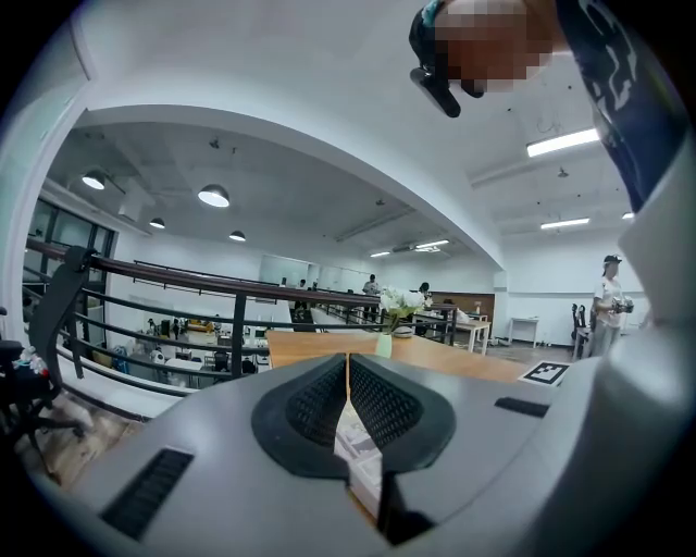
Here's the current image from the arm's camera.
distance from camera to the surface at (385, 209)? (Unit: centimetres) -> approximately 394.6 centimetres
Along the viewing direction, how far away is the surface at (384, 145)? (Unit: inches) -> approximately 56.8 inches
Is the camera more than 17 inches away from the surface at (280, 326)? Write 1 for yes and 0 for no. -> 1
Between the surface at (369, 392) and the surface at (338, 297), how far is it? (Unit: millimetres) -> approximately 1064 millimetres
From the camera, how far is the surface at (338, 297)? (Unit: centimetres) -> approximately 114.3 centimetres
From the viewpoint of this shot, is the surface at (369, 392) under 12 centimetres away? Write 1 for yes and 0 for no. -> 1
